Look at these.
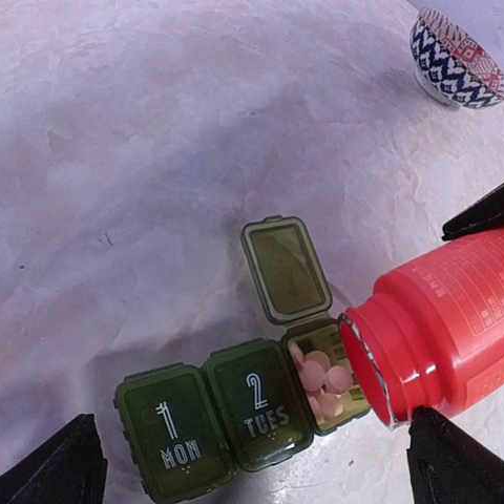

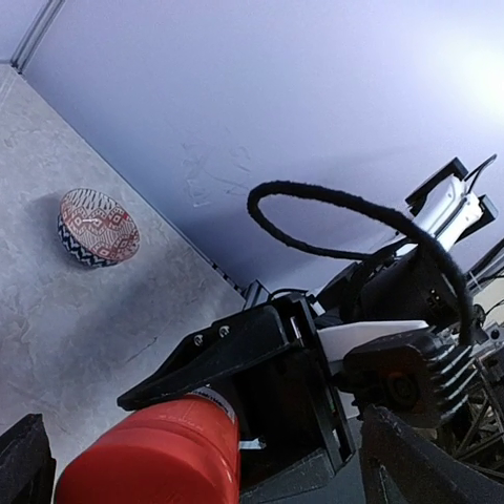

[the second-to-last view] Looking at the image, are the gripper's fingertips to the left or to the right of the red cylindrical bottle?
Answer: Left.
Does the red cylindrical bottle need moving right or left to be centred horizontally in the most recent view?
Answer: Right.
